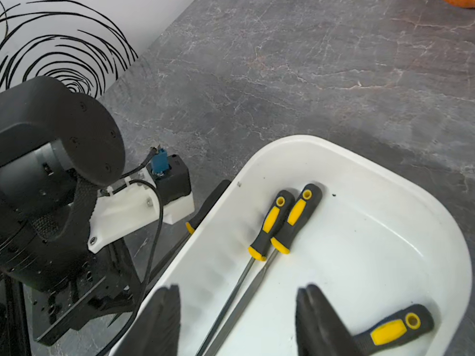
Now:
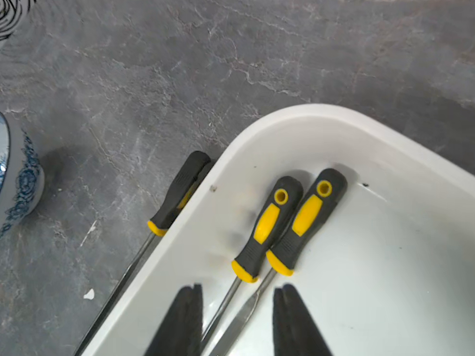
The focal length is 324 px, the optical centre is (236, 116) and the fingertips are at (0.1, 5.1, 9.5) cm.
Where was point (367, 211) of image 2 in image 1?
[335, 211]
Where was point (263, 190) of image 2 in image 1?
[268, 198]
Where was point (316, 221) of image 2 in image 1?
[302, 215]
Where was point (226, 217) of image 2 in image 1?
[245, 212]
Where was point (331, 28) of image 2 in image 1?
[314, 105]
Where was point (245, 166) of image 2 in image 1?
[259, 175]
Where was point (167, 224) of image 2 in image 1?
[201, 218]
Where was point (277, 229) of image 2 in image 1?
[278, 222]
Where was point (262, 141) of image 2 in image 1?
[270, 157]
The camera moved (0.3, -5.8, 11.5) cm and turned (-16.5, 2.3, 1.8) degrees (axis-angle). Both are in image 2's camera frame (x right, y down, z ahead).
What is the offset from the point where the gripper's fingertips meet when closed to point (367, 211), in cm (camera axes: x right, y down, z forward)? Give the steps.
In image 1: (335, 211)
Lens distortion: small
Without the rotation = (335, 211) rotated by (16.5, -2.3, -1.8) degrees = (319, 112)
Shift in y = 112 - 211 = -99 px
Pixels from centre = 112 - 116 = -4 px
Depth = (focal length * move down - pixels from centre * move ahead) / shift = (324 * (-5.8) - (-4) * 11.5) / (-99) = (-1879.2 - (-46)) / (-99) = -1833.2 / (-99) = 18.5 cm
Right of the camera ~ 7.5 cm
Down from the camera ~ 5.1 cm
From the fingertips = (right, down, depth) - fingertips = (7.5, 5.1, 18.5) - (0.1, 5.1, 9.5) = (7.4, 0.0, 9.0) cm
Would closing now pinch that exact spot? no
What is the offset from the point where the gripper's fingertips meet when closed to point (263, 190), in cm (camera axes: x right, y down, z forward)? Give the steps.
In image 1: (268, 198)
Lens distortion: small
Without the rotation = (268, 198) rotated by (16.5, -2.3, -1.8) degrees = (255, 102)
Shift in y = 102 - 190 = -88 px
Pixels from centre = 102 - 116 = -14 px
Depth = (focal length * move down - pixels from centre * move ahead) / shift = (324 * (-5.8) - (-14) * 11.5) / (-88) = (-1879.2 - (-161)) / (-88) = -1718.2 / (-88) = 19.5 cm
Right of the camera ~ 1.6 cm
Down from the camera ~ 4.2 cm
From the fingertips = (right, down, depth) - fingertips = (1.6, 4.2, 19.5) - (0.1, 5.1, 9.5) = (1.5, -0.9, 10.0) cm
Would closing now pinch that exact spot? no
